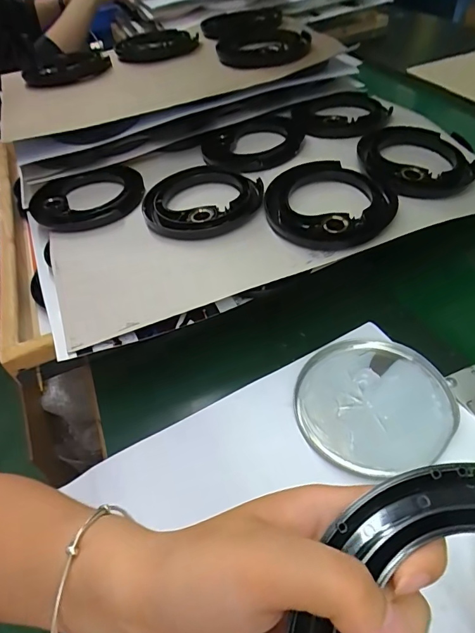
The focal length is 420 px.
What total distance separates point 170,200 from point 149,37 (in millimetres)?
324

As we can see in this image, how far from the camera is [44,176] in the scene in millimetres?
525

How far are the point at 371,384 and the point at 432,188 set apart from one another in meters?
0.227

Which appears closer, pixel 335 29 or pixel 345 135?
pixel 345 135

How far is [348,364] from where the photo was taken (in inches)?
15.50

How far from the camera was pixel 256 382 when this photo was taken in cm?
39.6

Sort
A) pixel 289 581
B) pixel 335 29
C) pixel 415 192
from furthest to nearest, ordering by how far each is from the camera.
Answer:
pixel 335 29 > pixel 415 192 > pixel 289 581

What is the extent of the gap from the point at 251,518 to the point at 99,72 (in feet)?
2.285

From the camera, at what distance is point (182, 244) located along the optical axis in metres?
0.430

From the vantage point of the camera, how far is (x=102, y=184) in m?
0.547

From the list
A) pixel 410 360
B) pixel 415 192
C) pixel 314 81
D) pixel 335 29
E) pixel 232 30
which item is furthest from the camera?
pixel 335 29

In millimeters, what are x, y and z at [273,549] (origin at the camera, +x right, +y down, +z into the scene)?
(12, 78, 141)

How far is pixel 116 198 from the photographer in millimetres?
490

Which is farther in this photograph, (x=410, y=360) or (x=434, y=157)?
(x=434, y=157)

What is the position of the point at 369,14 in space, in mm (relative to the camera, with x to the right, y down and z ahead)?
(292, -667, 929)

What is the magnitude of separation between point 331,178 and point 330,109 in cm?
16.5

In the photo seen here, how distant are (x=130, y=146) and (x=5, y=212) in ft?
0.714

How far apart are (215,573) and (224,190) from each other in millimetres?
395

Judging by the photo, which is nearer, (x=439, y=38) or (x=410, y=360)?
(x=410, y=360)

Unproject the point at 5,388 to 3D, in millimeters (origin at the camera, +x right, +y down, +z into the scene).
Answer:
(-885, 277, 1602)

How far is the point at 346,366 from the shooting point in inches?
15.46

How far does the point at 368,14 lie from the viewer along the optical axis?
0.922m

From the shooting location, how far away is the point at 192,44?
0.630 metres
